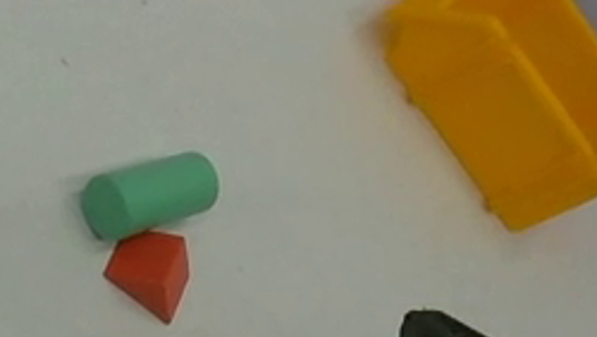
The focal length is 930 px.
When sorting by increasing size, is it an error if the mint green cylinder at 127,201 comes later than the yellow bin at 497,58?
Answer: Yes.
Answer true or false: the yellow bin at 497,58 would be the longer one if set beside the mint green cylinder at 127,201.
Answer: True.
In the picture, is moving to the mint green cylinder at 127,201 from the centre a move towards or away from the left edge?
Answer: Towards.
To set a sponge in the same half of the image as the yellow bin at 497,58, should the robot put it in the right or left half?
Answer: Right.
